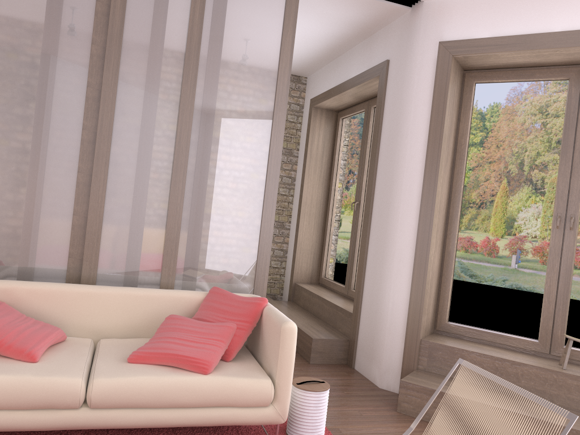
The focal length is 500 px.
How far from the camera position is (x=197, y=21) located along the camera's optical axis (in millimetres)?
3621

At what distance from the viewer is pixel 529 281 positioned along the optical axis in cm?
398

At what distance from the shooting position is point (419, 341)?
13.2ft

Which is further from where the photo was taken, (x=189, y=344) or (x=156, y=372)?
(x=189, y=344)

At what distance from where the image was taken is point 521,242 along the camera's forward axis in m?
4.02

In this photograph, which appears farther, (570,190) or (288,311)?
(288,311)

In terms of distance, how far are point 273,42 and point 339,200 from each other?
277 cm

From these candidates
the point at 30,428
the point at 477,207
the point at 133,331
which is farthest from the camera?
the point at 477,207

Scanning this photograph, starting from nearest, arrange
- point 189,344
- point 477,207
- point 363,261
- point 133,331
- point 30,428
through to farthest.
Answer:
1. point 30,428
2. point 189,344
3. point 133,331
4. point 477,207
5. point 363,261

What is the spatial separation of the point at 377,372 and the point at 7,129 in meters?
3.38

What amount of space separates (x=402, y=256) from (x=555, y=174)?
133cm

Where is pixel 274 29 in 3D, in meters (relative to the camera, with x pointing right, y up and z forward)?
(-0.11, 1.43, 3.81)

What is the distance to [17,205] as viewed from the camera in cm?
341

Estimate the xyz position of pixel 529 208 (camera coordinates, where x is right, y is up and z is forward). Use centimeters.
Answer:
(191, 7, 401)

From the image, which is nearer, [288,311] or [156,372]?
[156,372]

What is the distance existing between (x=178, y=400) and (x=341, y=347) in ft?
7.81

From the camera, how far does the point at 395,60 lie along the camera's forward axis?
453 centimetres

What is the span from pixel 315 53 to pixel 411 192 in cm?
249

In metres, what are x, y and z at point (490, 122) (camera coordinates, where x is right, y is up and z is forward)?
(1.67, 0.79, 4.19)

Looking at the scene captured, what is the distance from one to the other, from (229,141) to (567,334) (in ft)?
9.68

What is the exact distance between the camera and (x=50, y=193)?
3.47 m

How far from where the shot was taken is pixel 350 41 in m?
5.29

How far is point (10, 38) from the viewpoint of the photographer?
336cm
